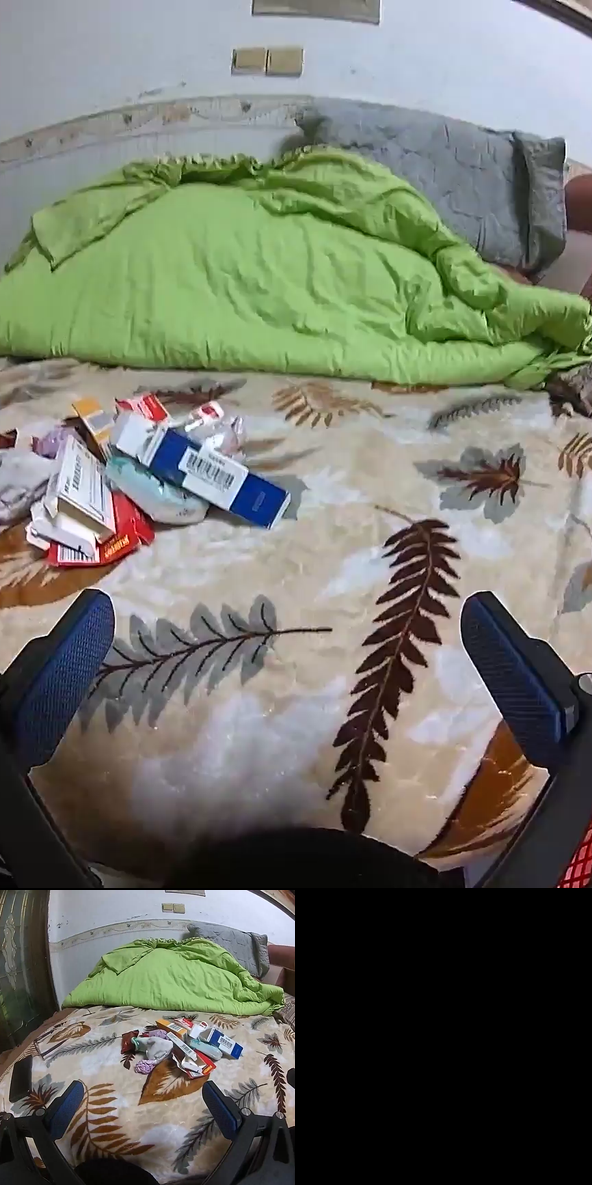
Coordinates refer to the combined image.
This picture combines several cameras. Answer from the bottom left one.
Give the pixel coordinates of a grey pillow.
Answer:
(235, 946)

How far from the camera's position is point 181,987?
2.124ft

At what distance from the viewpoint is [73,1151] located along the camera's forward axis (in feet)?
0.42

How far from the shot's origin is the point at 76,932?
0.79 meters

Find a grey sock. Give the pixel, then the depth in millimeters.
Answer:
[157, 1048], 279 millimeters

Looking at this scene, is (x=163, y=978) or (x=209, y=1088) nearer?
(x=209, y=1088)

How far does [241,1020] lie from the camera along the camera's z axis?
20.44 inches

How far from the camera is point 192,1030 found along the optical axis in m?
0.33

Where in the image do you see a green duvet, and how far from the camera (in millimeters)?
(167, 981), 643 millimeters

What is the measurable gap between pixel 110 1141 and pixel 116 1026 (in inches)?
13.61

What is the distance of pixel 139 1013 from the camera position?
0.58 metres

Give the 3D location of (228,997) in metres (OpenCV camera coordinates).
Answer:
(0.435, -0.214, 0.638)

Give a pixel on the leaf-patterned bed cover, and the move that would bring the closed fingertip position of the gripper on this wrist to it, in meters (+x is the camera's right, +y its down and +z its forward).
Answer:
[103,1105], offset (-0.067, 0.073, 0.071)

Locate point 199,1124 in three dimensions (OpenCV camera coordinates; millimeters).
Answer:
(80, 129, 170)

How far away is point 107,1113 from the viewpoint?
0.19 m

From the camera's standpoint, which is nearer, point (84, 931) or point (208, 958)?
point (208, 958)

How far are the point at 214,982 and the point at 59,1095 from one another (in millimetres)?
806

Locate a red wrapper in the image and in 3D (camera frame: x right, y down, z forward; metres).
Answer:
(208, 1064), at (0.125, 0.056, 0.266)

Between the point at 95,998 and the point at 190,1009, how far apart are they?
0.45 metres

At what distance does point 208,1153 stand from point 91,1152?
0.530ft

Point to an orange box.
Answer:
(172, 1027)

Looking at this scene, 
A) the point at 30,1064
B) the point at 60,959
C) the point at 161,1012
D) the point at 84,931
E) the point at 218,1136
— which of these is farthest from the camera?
the point at 60,959

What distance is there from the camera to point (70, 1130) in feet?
0.51
